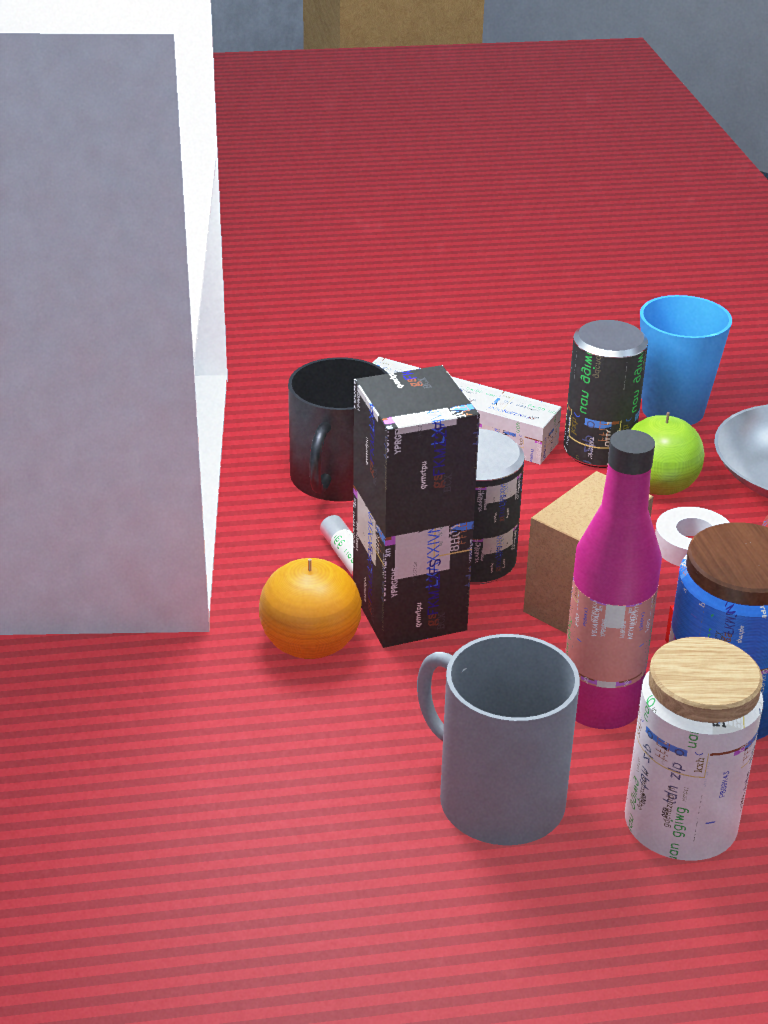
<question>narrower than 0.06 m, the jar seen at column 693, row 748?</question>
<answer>No.</answer>
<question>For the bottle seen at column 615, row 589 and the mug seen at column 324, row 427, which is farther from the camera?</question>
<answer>The mug.</answer>
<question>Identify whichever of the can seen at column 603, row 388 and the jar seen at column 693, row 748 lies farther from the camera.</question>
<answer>The can.</answer>
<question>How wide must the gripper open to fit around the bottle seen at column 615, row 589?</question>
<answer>0.06 m.</answer>
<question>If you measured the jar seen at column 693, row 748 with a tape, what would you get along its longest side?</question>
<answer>0.15 m.</answer>
